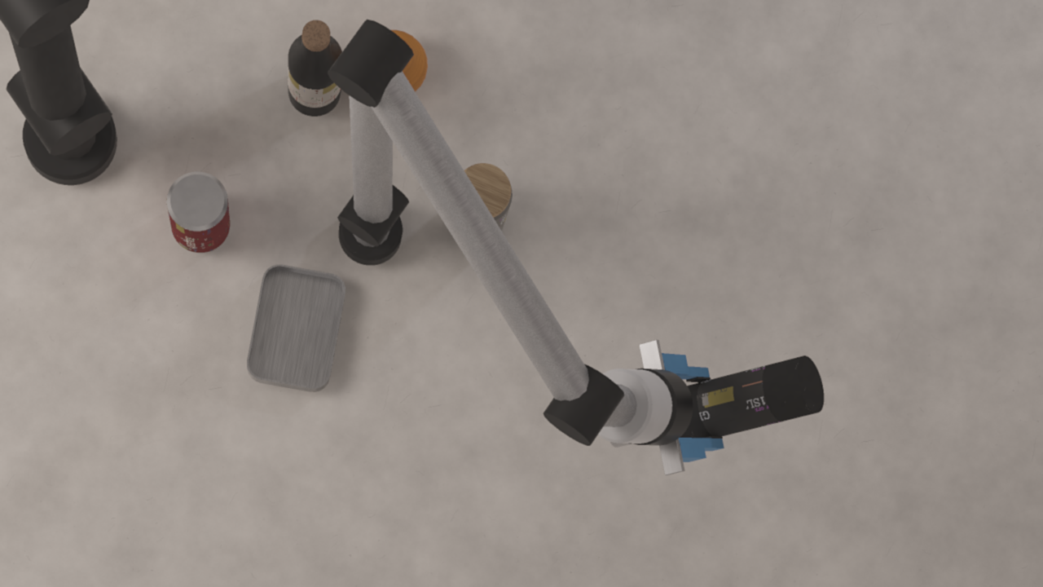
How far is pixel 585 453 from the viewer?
127.51 inches

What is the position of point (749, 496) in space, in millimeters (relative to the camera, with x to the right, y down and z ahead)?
(255, 227, 3244)

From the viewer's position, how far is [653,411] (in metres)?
2.80

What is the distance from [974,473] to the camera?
10.725 feet

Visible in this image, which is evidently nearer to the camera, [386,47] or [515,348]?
[386,47]

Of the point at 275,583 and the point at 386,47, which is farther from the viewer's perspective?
the point at 275,583

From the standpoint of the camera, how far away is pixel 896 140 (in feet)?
10.95

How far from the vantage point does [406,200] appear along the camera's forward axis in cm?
313.6

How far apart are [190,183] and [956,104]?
35.15 inches

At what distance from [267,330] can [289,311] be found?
33 millimetres

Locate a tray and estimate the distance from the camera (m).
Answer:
[296,328], 3.238 m

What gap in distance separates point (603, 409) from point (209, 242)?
649mm

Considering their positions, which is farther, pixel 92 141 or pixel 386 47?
pixel 92 141

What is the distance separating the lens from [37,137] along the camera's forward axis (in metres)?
3.23

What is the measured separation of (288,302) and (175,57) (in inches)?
12.26

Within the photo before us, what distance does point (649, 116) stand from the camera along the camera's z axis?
332.1 centimetres

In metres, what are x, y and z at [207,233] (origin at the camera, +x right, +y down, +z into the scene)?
(-0.342, -0.065, 3.155)

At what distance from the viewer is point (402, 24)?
3.32 meters
